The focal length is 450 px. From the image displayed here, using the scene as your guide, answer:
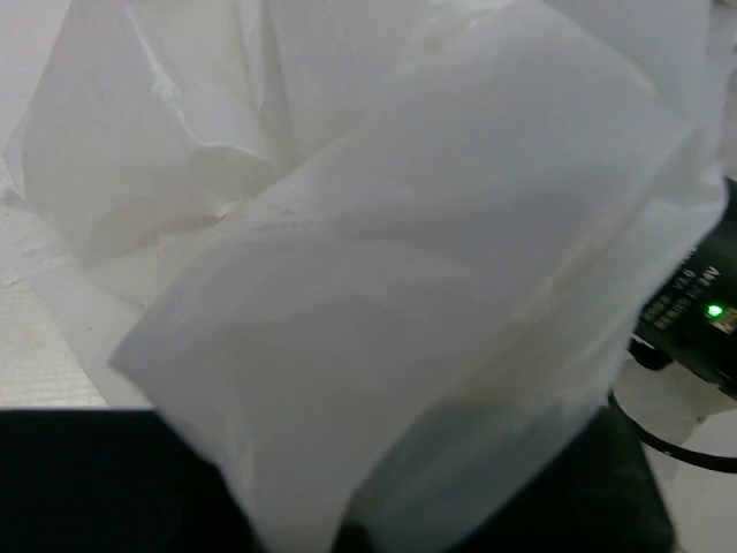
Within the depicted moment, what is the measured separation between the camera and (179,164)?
8.51 inches

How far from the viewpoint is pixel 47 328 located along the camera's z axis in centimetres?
18.8

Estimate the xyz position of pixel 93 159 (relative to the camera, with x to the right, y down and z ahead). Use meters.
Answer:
(-0.129, -0.059, 0.213)

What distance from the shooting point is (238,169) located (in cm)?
22.7

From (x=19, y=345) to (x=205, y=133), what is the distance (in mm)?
125

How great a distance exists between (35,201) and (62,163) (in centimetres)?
2.2

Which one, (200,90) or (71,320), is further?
(200,90)

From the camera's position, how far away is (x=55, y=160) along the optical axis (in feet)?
0.688

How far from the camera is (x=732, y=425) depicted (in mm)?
296

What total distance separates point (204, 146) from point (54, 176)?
7.0 centimetres

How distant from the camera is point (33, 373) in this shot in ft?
0.588

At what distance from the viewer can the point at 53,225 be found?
0.206 meters

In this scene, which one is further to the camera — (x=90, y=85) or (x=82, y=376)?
(x=90, y=85)

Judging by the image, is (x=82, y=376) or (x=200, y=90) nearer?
(x=82, y=376)

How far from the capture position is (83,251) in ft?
0.683

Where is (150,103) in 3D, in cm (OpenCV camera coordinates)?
(-10.6, -9.0, 22.2)

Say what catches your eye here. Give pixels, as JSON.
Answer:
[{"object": "green light", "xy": [716, 310]}, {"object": "bag", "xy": [403, 289]}]

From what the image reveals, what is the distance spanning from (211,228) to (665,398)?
0.960 feet
